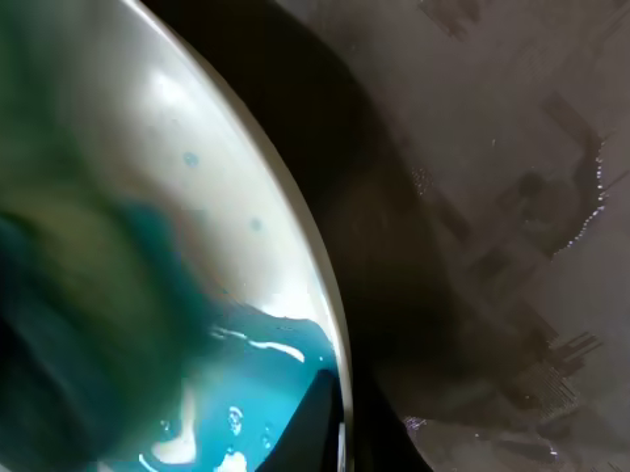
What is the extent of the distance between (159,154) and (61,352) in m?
0.066

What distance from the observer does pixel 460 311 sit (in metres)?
0.081

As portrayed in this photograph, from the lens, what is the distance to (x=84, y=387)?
12.3 centimetres

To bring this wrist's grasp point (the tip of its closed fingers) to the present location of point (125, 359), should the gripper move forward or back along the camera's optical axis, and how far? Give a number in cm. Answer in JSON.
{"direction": "forward", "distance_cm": 2.2}

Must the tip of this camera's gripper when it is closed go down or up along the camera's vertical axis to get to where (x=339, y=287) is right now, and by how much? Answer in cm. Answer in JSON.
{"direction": "up", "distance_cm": 2.3}

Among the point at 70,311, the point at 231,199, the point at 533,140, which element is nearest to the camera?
the point at 533,140

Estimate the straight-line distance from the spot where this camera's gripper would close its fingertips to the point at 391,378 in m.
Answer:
0.011

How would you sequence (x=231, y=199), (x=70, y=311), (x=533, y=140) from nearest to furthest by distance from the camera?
1. (x=533, y=140)
2. (x=231, y=199)
3. (x=70, y=311)

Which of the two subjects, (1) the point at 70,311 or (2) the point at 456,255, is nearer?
(2) the point at 456,255

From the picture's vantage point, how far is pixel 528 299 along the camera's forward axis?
2.97 inches

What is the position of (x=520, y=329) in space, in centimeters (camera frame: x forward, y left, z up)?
(7.8, -3.9, -1.8)

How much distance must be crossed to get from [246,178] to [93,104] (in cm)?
3.6

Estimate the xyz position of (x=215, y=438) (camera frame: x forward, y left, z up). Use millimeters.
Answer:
(117, 26, -55)

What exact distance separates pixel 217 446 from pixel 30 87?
0.320 feet

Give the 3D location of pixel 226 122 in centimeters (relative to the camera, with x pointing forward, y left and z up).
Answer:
(8.1, 1.6, 2.1)

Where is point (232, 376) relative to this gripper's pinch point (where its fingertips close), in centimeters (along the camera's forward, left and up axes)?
(1.2, 2.7, 0.0)

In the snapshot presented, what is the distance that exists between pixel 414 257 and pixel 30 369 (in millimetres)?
108

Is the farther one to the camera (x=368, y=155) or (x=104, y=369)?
(x=104, y=369)

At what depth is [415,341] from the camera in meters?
0.088

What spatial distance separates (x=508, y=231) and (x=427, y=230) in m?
0.014

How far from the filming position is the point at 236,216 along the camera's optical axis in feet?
0.292

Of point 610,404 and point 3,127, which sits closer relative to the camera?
point 610,404

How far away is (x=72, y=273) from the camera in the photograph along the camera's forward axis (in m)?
0.108

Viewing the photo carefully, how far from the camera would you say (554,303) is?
74 mm

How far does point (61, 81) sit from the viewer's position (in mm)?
90

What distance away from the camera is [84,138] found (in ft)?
0.307
